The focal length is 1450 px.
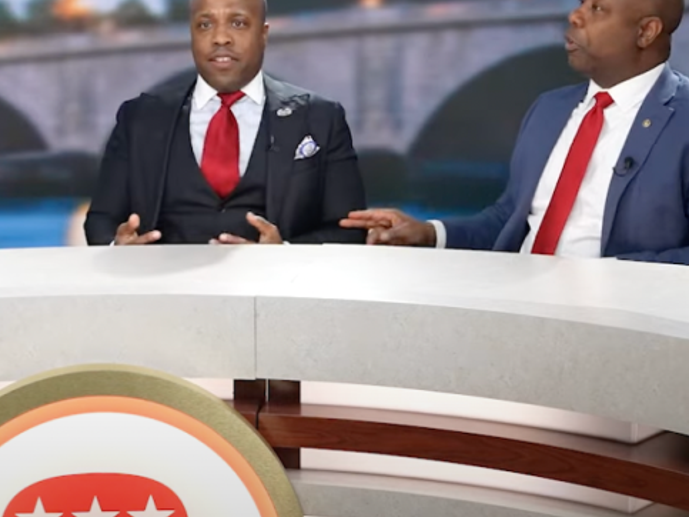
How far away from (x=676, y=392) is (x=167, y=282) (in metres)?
0.78

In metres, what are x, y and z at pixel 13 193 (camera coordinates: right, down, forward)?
(-1.54, -0.30, 6.68)

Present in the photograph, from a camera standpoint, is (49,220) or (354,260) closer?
(354,260)

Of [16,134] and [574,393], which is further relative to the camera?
[16,134]

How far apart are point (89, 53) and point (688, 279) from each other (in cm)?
477

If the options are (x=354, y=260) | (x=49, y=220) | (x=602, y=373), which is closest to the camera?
(x=602, y=373)

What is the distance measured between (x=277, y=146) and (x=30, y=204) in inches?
129

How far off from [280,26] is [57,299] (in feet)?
16.3

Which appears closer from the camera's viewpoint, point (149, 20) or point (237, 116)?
point (237, 116)

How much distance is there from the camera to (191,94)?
374 centimetres

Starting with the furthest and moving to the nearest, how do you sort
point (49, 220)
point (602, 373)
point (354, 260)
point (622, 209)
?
point (49, 220) → point (622, 209) → point (354, 260) → point (602, 373)

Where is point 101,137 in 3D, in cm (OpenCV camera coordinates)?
(-115, -57, 680)

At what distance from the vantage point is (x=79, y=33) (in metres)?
6.74

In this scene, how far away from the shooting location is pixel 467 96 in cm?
682

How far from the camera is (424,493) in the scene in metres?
2.04

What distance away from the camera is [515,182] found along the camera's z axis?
366 centimetres

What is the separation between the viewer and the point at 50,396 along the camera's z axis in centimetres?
190

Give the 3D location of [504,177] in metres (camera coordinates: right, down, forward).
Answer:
(0.71, -0.36, 6.62)

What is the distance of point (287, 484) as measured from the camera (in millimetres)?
1975

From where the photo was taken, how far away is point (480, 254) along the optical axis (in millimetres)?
2678

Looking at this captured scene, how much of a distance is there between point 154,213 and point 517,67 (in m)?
3.44

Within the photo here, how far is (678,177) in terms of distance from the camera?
334 cm

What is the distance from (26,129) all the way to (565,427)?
5099 millimetres
